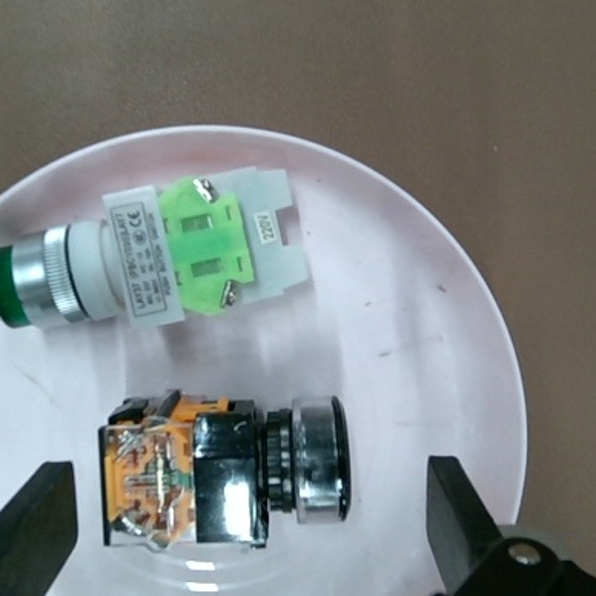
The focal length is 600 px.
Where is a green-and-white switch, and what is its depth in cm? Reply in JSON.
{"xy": [157, 264], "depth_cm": 15.6}
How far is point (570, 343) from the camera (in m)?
0.19
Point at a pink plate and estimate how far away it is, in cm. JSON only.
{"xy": [455, 317], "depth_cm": 18.5}
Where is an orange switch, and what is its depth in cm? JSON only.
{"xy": [209, 472], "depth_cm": 15.9}
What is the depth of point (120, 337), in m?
0.18
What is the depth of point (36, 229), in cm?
17.1
